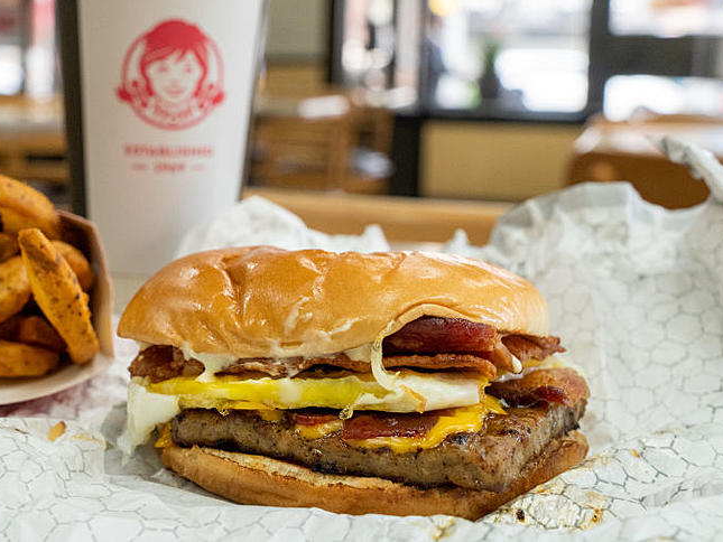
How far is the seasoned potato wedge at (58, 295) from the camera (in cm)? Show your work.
Opposite edges: (21, 230), (96, 355)
Physical size ≈ 3.7 cm
Size in the image = √((96 - 21)² + (355 - 230)²) = 146 px
Focal length ≈ 900 px
Distance from the camera = focal length · physical size / size in the image = 900 · 3.7 / 146 = 22.8 cm
